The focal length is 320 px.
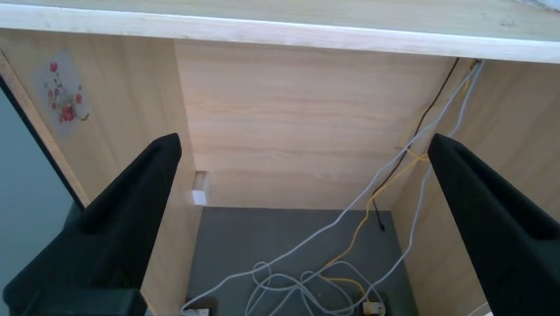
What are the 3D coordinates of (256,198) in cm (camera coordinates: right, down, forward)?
(-7.9, 14.8, 115.8)

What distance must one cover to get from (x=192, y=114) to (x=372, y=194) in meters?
0.679

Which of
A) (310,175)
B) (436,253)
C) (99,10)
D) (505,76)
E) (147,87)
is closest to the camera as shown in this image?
(99,10)

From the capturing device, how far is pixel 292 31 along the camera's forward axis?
23.1 centimetres

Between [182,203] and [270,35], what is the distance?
2.430ft

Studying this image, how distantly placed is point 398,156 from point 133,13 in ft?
3.071

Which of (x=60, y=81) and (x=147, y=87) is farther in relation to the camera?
(x=147, y=87)

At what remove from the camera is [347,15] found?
24.6 centimetres

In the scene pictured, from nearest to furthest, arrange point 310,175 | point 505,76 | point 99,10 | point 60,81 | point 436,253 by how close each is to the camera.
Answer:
point 99,10
point 60,81
point 505,76
point 436,253
point 310,175

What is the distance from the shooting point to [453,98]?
0.836 meters

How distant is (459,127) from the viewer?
0.828m

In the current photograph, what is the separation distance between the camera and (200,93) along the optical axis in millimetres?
821

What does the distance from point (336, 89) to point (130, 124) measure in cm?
50.9

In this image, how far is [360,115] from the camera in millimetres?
899

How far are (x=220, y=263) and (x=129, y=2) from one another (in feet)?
3.107

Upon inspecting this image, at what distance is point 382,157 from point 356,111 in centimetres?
21.9

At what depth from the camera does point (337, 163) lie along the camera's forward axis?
1040 millimetres

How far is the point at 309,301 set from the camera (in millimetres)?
1008

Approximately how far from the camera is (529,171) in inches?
24.47

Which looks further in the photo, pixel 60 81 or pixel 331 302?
pixel 331 302

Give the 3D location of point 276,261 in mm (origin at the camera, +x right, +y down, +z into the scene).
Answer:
(-8, 347, 1075)

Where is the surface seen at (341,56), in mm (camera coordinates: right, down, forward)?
(149, -240, 768)

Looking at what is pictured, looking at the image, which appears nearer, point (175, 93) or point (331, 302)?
point (175, 93)
